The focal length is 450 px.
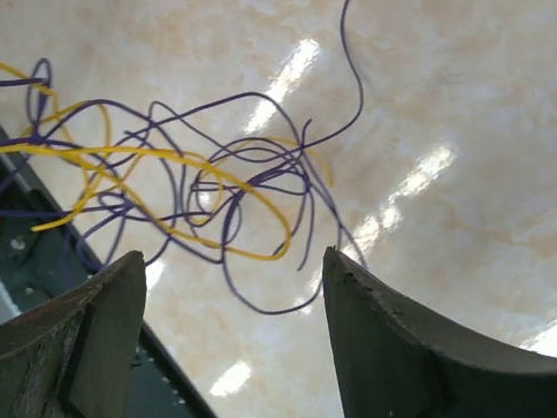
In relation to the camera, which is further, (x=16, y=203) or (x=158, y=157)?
(x=16, y=203)

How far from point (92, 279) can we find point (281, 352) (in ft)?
0.858

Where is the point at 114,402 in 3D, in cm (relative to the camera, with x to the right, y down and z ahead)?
(-4.0, 4.8, 10.9)

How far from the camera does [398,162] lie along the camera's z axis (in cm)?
30.3

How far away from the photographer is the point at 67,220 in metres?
0.443

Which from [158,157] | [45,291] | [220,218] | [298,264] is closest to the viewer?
[298,264]

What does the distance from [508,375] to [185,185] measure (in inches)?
13.70

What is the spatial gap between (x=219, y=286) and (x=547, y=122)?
255mm

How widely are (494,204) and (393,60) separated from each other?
0.111m

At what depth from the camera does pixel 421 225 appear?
29.9 cm

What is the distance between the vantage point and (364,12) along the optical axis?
1.000 feet

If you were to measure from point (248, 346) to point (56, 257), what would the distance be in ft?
0.768

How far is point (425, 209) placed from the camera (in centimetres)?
29.8

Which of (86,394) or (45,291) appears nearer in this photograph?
(86,394)

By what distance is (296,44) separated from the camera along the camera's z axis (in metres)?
0.328

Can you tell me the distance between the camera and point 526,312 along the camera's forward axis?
10.89 inches

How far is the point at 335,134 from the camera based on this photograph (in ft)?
1.049

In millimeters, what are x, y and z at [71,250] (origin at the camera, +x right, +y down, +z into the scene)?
(-212, 43, 448)

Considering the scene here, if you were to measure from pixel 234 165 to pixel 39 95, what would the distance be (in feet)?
0.836

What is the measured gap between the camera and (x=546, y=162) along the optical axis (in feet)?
0.876

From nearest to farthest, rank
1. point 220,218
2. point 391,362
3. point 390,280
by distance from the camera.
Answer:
point 391,362, point 390,280, point 220,218

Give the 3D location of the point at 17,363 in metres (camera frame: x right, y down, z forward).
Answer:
(-0.037, 0.022, 0.062)

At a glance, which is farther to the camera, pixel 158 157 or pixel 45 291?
pixel 45 291
